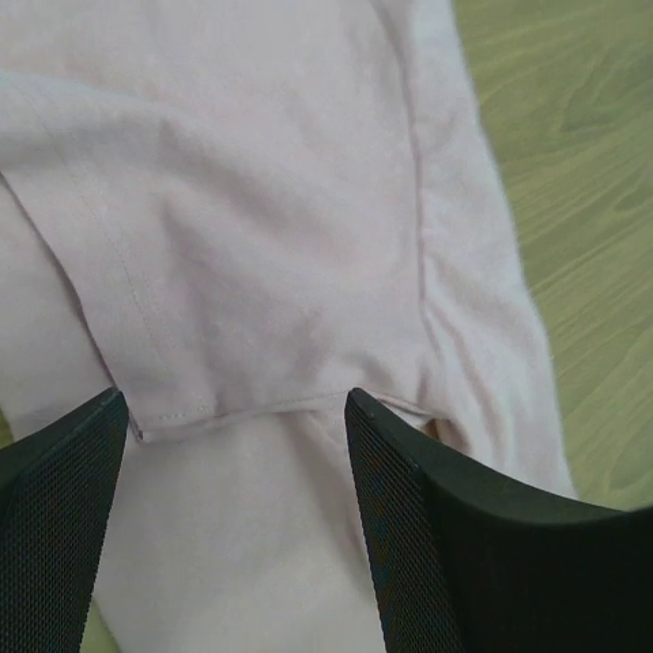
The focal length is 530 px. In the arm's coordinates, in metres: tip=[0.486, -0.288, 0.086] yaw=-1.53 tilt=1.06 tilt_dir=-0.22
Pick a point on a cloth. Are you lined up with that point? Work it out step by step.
Cloth: at (226, 210)
Spot straight below the gripper: (174, 400)
Gap right in the picture ≈ 0.018 m
Gap up in the picture ≈ 0.074 m
Picture right, in the arm's axes = (cos(yaw), sin(yaw)) = (cos(-1.53), sin(-1.53)) = (0.041, -0.999)
Picture up, in the arm's axes = (-sin(yaw), cos(yaw)) = (0.999, 0.041)
Move = gap right × picture right + gap up × picture up = 0.018 × (0.041, -0.999) + 0.074 × (0.999, 0.041) = (0.075, -0.015) m
Target = tip + move = (0.486, -0.288) + (0.075, -0.015) = (0.561, -0.303) m
Distance to move = √(0.075² + (-0.015)²) = 0.076 m
Lined up (within 0.02 m)? 0.076 ≥ 0.02, so no
